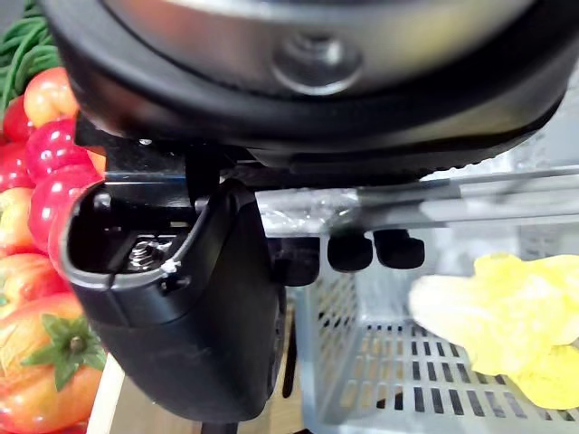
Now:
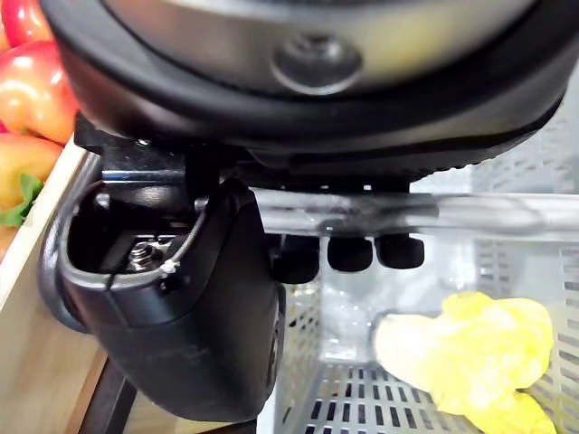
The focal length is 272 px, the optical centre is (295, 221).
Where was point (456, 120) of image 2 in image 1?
on the gripper
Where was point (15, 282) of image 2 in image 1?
hidden
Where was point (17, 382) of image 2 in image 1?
hidden
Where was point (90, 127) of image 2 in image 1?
on the gripper
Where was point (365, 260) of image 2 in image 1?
on the gripper
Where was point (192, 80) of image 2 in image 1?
on the gripper
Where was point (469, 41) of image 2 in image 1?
on the gripper
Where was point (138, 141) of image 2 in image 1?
on the gripper
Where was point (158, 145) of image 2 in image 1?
on the gripper
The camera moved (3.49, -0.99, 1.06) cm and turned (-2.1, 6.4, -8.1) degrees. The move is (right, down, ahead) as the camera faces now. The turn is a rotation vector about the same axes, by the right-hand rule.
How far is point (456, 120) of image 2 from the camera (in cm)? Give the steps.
Match in image 1: it moves with the camera, so can't triangulate
Depth ~ 5.3 cm
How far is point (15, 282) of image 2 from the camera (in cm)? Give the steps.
Match in image 1: hidden, so can't triangulate
Depth ~ 12.2 cm
